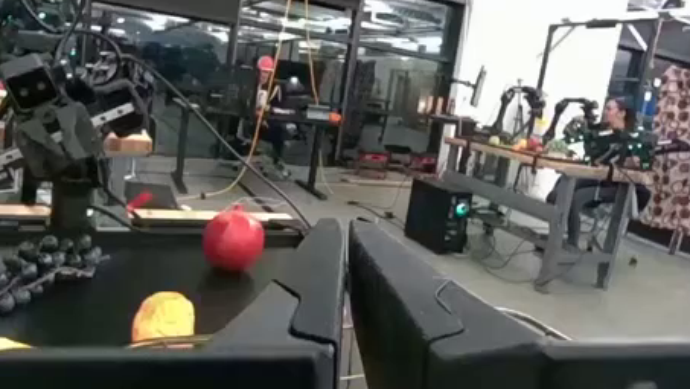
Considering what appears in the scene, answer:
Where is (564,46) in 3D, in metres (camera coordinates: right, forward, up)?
(1.704, 3.909, 1.156)

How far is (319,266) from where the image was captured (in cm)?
8.1

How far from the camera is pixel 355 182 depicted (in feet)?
17.09

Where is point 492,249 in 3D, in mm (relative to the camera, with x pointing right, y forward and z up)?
(1078, 3775, -395)

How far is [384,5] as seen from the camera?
5.04 metres

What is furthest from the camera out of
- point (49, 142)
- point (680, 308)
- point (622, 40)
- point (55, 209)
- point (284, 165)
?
point (284, 165)

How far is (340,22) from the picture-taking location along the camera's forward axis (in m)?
4.84

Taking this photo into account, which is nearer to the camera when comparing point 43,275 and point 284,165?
point 43,275

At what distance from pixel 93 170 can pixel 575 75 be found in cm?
400.1

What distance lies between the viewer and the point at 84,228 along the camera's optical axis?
2.202 feet

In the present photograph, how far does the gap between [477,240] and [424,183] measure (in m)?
0.64

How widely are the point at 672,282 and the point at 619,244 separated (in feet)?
2.35

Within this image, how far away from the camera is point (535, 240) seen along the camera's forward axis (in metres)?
3.47

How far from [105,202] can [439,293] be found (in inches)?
30.52

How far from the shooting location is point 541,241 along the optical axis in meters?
3.43

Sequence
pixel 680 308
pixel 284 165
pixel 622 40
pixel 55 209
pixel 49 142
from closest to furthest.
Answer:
1. pixel 49 142
2. pixel 55 209
3. pixel 680 308
4. pixel 622 40
5. pixel 284 165

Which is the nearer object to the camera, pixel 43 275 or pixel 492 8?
pixel 43 275

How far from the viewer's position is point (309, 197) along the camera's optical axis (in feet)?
14.35

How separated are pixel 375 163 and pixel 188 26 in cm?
241.3

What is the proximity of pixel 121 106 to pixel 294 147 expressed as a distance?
4.16 m

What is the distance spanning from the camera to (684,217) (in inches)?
167.65

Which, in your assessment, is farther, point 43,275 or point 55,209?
point 55,209

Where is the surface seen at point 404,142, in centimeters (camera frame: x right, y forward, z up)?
(64.3, 550.8, 57.8)
